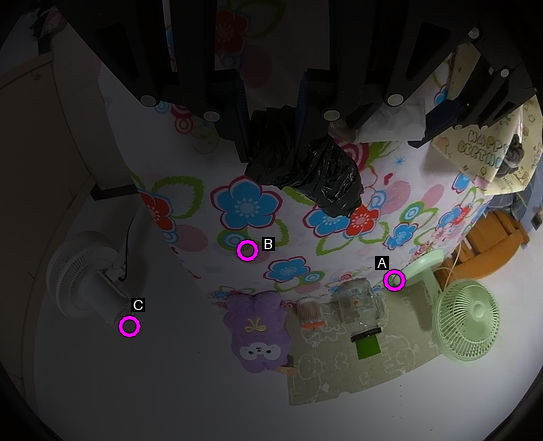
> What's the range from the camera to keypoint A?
49.4 cm.
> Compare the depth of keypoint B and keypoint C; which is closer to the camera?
Keypoint B.
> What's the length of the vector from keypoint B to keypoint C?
55.2 cm.
